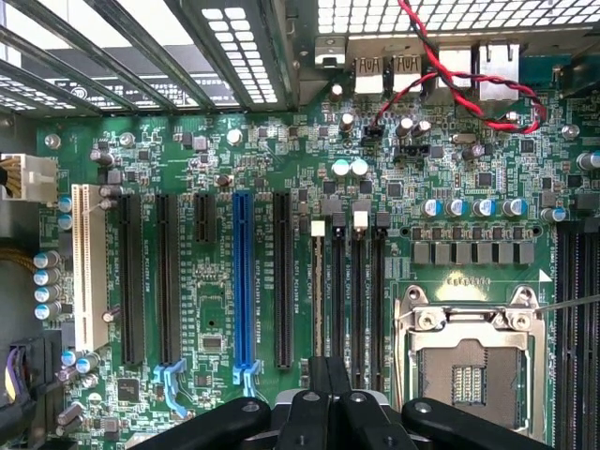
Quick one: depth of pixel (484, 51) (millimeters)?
159

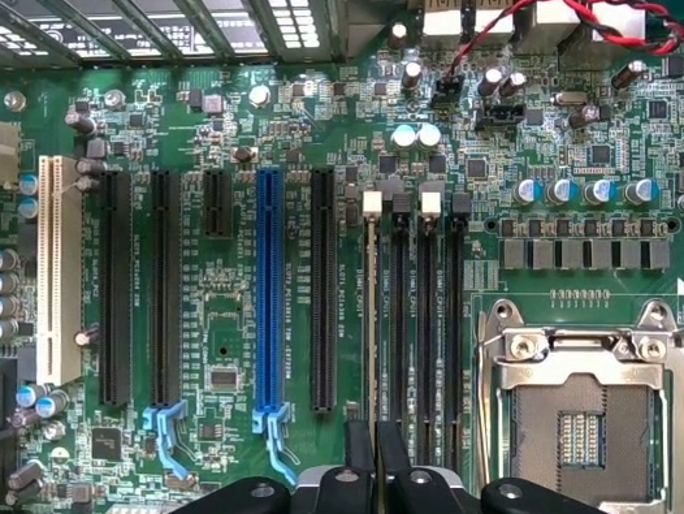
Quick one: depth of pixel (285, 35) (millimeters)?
176

